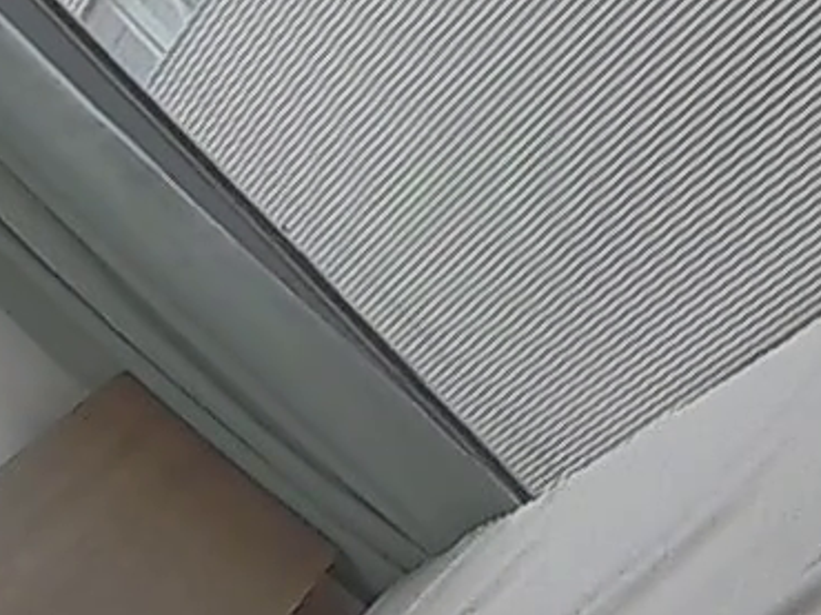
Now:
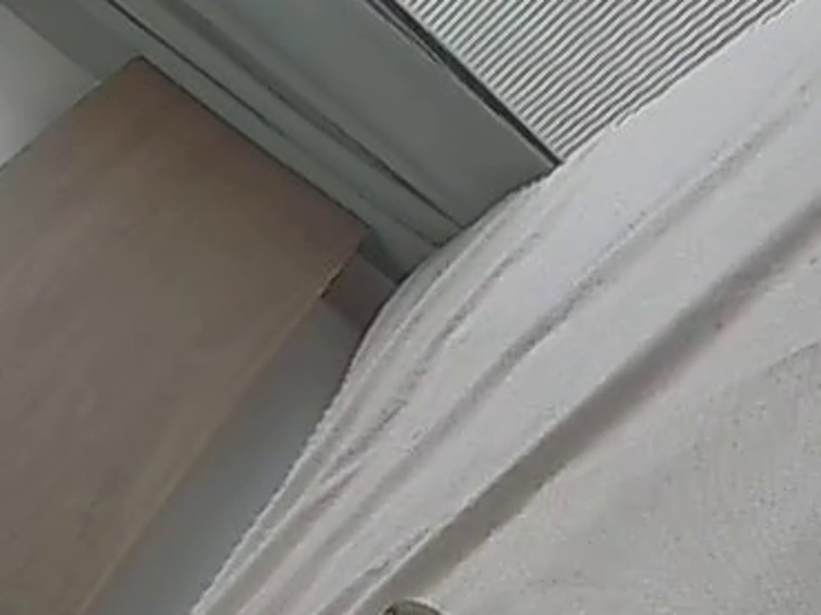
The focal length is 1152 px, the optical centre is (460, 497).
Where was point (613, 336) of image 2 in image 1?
out of view
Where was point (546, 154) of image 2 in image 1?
[514, 488]
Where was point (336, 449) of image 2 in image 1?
out of view
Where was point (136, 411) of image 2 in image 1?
out of view
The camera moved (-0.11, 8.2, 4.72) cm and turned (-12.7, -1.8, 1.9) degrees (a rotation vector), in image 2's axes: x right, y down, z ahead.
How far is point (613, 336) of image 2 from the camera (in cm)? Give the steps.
Same point in image 1: out of view, so can't triangulate
Depth ≈ 75.2 cm
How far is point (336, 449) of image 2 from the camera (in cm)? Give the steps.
Same point in image 1: out of view, so can't triangulate
Depth ≈ 114.7 cm
